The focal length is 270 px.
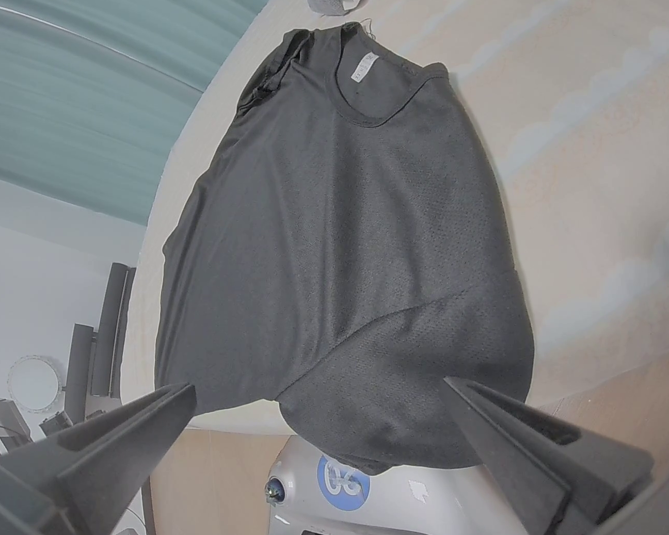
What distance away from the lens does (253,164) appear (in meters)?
0.33

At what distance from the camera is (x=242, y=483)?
35.05 inches

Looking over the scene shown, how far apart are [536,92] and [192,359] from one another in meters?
0.43

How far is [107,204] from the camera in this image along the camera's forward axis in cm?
196.0

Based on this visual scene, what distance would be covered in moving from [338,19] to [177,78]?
1628 millimetres

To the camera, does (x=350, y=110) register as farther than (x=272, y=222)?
No

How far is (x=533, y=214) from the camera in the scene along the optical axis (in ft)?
0.35

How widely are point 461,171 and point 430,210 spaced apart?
0.086 ft

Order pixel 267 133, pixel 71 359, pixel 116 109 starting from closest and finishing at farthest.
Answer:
pixel 267 133 → pixel 116 109 → pixel 71 359

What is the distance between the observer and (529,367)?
0.10m

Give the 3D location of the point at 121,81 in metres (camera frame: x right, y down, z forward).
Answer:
(-1.338, -1.176, 1.148)

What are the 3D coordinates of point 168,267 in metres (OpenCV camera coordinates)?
(-0.356, 0.003, 0.514)

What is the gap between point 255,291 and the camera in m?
0.25

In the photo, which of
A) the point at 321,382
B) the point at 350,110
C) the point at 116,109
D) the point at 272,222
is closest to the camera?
the point at 321,382

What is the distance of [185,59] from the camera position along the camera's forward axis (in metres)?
1.18

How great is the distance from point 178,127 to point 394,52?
197.1cm

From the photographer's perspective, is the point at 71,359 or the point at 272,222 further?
the point at 71,359

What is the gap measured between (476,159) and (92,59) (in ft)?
6.93

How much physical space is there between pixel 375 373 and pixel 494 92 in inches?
6.86

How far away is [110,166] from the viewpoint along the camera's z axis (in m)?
1.65

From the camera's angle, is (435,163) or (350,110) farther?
(350,110)

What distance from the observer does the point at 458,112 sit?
133 millimetres

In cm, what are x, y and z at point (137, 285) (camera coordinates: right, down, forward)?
(-76.0, 7.9, 87.6)
